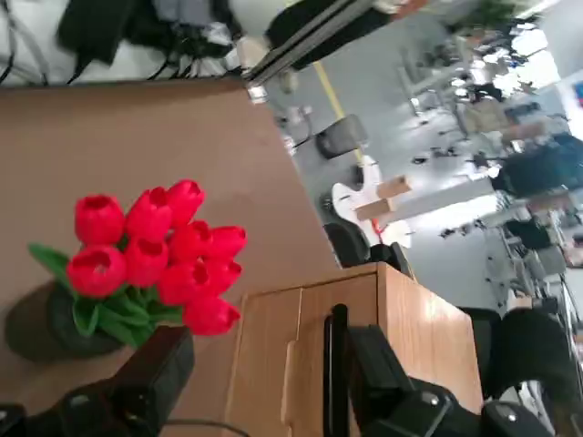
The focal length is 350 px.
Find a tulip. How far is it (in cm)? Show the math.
Pixel: (97, 213)
Endpoints: (99, 195), (99, 243)
Size in pixels = 243 - 195 = 48 px
Real size ≈ 3.5 cm
Distance from the camera = focal length × real size / size in pixels = 350 × 3.5 / 48 = 25.5 cm
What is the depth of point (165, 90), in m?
0.72
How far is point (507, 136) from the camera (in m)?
2.09
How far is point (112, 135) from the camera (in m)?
0.61
